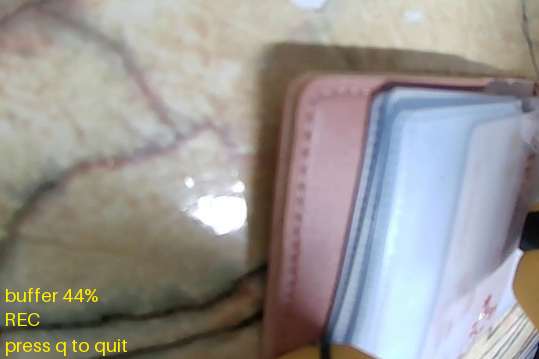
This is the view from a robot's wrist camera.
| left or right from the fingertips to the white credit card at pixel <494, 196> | Right |
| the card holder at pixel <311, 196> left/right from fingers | Right by 0.3 centimetres |
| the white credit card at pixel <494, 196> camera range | 11.4 centimetres |
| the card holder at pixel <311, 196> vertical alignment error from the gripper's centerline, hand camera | Up by 4.3 centimetres |
